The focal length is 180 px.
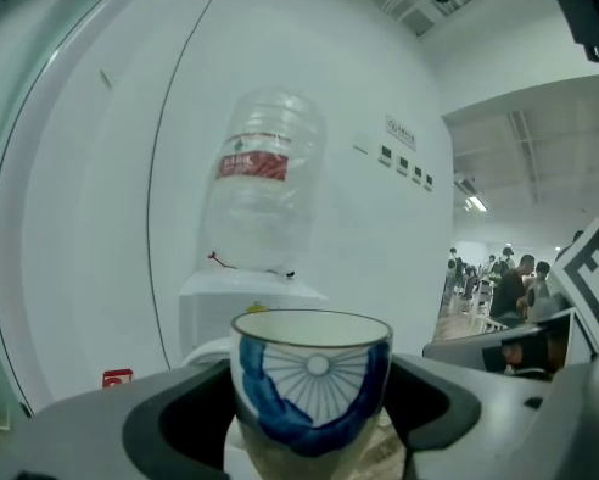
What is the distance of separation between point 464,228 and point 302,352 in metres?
5.571

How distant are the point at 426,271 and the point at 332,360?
1211 mm

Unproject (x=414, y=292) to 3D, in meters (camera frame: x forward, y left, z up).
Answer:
(0.929, -0.674, -0.296)

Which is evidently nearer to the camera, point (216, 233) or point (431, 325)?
point (216, 233)

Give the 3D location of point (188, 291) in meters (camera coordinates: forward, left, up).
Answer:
(0.280, 0.191, -0.083)

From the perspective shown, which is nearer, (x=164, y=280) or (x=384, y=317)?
(x=164, y=280)

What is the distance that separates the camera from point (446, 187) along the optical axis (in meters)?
1.078

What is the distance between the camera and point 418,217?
3.039ft

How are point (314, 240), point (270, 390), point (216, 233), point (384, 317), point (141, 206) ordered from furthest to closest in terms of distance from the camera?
point (384, 317) > point (314, 240) > point (141, 206) > point (216, 233) > point (270, 390)

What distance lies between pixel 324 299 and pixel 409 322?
2.951 feet

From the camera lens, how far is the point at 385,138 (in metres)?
0.823

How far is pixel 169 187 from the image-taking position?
0.472 meters

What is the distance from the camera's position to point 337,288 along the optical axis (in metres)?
0.705

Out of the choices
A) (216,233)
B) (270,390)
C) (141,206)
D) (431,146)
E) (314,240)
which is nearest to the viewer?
(270,390)

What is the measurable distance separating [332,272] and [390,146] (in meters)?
0.698

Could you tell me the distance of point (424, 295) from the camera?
3.199 feet

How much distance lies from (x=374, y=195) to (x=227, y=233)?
26.16 inches

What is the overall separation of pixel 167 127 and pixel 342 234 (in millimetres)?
704

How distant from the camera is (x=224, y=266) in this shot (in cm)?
39.6

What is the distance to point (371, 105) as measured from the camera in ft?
2.600

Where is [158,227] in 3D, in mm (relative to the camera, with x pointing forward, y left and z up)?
(459, 398, 47)

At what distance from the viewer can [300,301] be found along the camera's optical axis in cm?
34.1

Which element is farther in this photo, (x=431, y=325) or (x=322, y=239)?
(x=431, y=325)
